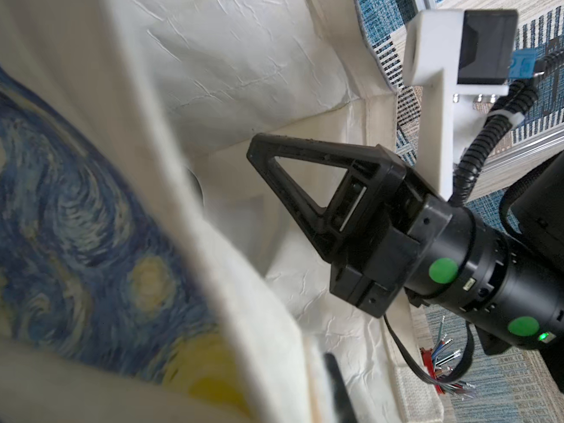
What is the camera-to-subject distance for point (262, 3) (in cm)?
19.0

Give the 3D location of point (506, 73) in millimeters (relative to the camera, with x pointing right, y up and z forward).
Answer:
(112, 64, 127)

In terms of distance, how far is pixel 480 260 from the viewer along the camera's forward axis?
14.6cm

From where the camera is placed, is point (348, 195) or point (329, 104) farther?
point (329, 104)

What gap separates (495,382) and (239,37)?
35.95 inches

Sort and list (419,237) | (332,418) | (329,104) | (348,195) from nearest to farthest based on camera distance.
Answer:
1. (332,418)
2. (419,237)
3. (348,195)
4. (329,104)

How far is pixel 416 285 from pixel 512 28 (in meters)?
0.133

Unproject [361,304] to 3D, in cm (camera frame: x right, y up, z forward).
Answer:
(4.2, -4.5, 14.7)

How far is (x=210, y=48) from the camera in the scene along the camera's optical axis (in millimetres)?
227

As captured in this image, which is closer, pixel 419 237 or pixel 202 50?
pixel 419 237

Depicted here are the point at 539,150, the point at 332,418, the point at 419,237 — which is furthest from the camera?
the point at 539,150

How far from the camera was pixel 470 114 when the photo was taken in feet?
0.461

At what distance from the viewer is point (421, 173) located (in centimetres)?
14.3

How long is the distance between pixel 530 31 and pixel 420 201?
67.3 cm

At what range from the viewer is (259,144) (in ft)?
0.561

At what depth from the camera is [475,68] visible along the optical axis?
13.0 cm

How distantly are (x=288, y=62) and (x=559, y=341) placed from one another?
0.250m

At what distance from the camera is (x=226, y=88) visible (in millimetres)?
266

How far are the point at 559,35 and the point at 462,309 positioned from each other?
0.711m

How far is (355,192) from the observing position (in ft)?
0.494

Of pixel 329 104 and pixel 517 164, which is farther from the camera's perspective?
pixel 517 164

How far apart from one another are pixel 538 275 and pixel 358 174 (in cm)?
11.5

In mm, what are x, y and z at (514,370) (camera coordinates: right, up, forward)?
(589, -378, 662)
